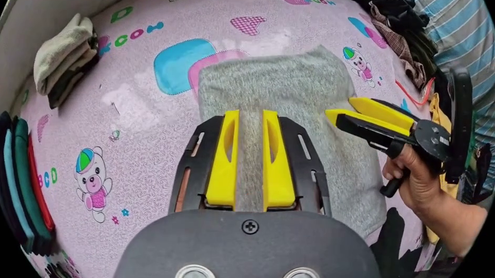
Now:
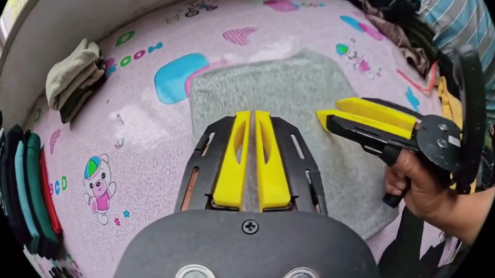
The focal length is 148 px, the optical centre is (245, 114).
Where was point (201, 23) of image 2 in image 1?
[208, 6]
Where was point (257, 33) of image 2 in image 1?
[267, 24]
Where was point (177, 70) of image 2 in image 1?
[179, 56]
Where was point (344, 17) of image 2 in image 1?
[352, 19]
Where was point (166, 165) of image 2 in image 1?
[168, 162]
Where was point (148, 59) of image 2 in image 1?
[147, 40]
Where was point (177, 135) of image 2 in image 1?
[180, 130]
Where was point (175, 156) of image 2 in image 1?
[178, 153]
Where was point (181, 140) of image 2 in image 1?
[185, 136]
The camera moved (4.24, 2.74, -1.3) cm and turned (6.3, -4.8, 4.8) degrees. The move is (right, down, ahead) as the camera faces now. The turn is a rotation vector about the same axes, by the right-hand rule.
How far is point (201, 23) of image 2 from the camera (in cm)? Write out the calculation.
Same point in image 1: (208, 6)
Lens distortion: too large to triangulate
Depth by eye ~ 47.4 cm
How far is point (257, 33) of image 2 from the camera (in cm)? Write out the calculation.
Same point in image 1: (267, 24)
Lens distortion: too large to triangulate
Depth by eye ~ 43.8 cm
